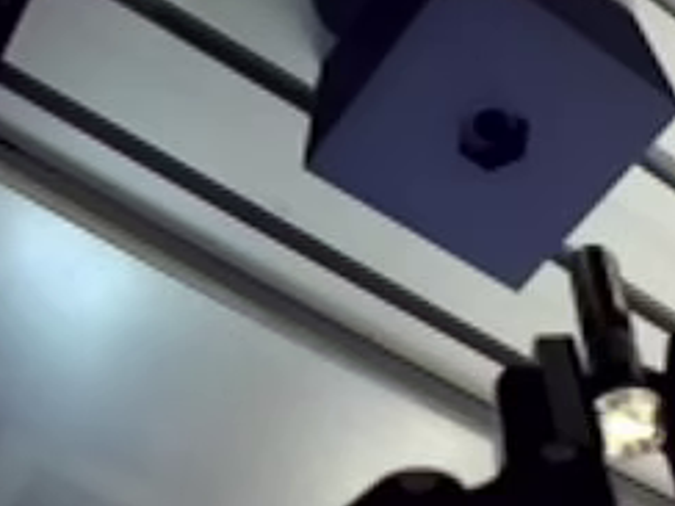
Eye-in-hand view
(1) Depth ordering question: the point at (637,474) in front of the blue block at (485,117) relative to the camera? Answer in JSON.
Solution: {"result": false}
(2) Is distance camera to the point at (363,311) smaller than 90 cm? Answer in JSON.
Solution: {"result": true}
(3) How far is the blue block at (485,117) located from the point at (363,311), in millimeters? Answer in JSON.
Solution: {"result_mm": 135}
